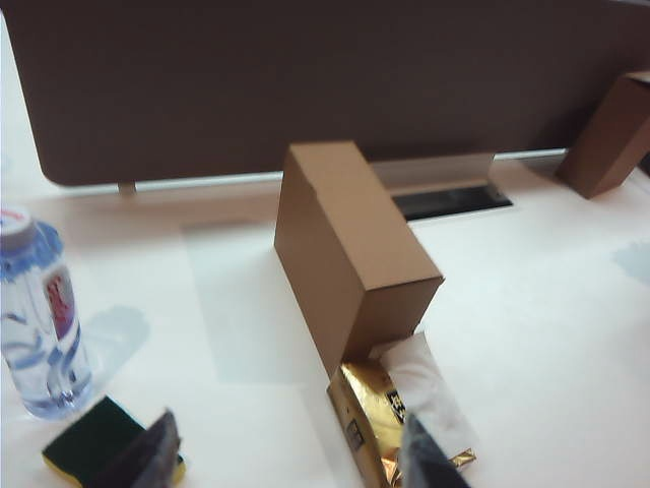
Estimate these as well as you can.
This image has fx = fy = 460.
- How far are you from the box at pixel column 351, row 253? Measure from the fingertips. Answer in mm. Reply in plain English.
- I'd put it at 361 mm.
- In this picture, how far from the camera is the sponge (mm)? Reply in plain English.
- Depth: 419 mm.
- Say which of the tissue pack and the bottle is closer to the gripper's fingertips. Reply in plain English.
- Nearer: the bottle
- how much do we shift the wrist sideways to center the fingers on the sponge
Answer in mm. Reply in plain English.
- 207 mm to the left or so.
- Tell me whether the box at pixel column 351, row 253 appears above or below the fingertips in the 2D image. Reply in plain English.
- In the 2D image, the box at pixel column 351, row 253 is above the fingertips.
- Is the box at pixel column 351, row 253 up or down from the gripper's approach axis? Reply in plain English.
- It's down in the gripper's frame.
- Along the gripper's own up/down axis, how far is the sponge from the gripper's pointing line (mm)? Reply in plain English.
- The sponge is 279 mm down.
